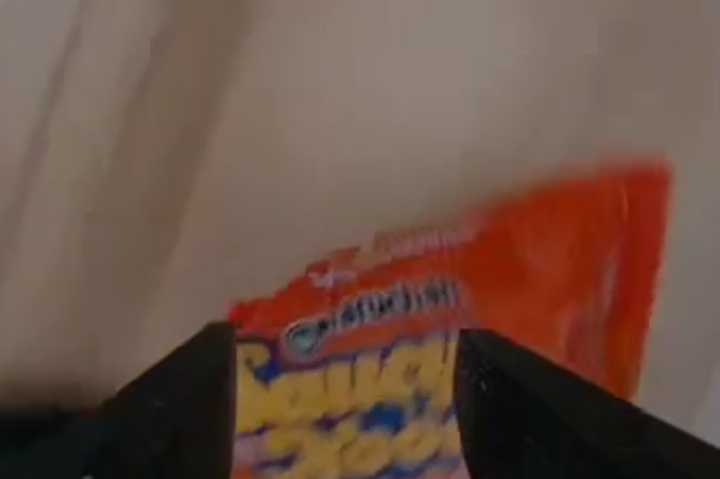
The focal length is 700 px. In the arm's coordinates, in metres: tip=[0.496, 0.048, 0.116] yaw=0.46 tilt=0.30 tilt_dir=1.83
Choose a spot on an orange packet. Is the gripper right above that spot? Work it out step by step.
Orange packet: pixel (392, 389)
Where the gripper would land: (303, 282)
Gap right in the picture ≈ 0.022 m
Gap up in the picture ≈ -0.026 m
Picture right, in the arm's axes = (cos(yaw), sin(yaw)) = (cos(0.46), sin(0.46)) = (0.896, 0.444)
Picture up, in the arm's axes = (-sin(yaw), cos(yaw)) = (-0.444, 0.896)
Move = gap right · picture right + gap up · picture up = 0.022 · (0.896, 0.444) + (-0.026) · (-0.444, 0.896) = (0.031, -0.014) m
Goal = tip + move = (0.496, 0.048) + (0.031, -0.014) = (0.527, 0.034) m
Distance to move = √(0.031² + (-0.014)²) = 0.034 m
Lined up (within 0.02 m)? 0.034 ≥ 0.02, so no
